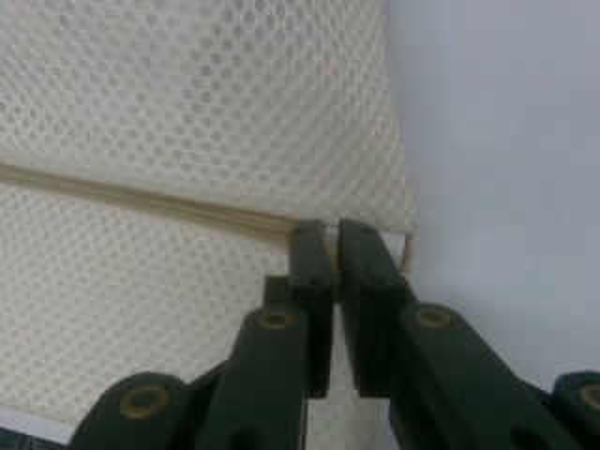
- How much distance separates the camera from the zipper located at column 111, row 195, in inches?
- approximately 5.5 in
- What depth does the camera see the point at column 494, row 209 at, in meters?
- approximately 0.139 m
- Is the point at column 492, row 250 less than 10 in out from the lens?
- yes
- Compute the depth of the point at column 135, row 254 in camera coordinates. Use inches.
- approximately 5.5 in
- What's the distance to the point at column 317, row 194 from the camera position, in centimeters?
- approximately 11.3 cm
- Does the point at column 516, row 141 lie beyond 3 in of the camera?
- yes
